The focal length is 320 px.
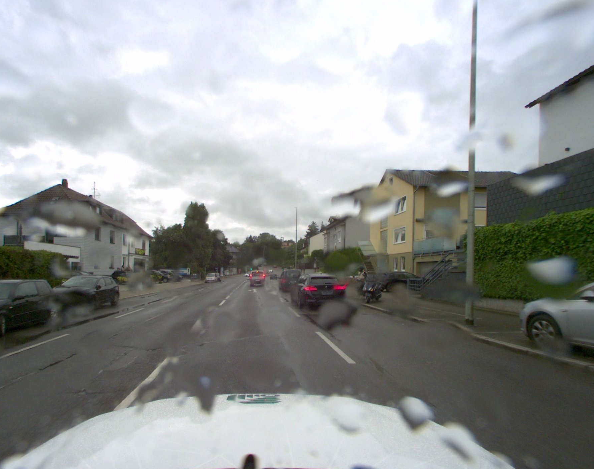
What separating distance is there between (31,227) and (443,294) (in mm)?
33692

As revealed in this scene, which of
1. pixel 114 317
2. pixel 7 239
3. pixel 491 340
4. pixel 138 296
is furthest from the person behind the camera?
pixel 7 239

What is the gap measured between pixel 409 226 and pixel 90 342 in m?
28.1

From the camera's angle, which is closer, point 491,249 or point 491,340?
point 491,340

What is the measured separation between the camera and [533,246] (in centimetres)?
1108

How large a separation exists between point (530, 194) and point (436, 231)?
61.0 feet

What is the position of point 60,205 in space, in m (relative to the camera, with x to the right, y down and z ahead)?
(-23.02, -2.83, 28.80)

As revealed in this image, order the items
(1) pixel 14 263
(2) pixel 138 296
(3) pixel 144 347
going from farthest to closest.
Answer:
(2) pixel 138 296
(1) pixel 14 263
(3) pixel 144 347

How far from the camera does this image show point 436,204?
30453mm

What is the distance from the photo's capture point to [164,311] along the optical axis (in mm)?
12253

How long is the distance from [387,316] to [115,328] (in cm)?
852

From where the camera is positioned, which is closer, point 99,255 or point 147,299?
point 147,299

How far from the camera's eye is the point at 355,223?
5073 centimetres

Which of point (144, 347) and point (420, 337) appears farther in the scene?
point (420, 337)

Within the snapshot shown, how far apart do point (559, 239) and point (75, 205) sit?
114ft

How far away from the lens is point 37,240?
2569 cm

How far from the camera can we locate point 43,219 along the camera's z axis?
27.6 meters

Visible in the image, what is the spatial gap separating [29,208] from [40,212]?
1.74 m

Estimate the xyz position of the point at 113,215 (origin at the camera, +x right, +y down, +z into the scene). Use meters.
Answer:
(-22.53, -2.34, 37.06)

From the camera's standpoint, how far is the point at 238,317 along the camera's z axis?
10.8 metres

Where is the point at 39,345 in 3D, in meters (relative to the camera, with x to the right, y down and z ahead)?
(-5.59, 2.35, 6.07)

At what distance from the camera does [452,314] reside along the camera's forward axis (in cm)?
1093

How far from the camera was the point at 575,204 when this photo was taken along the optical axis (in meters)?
10.8
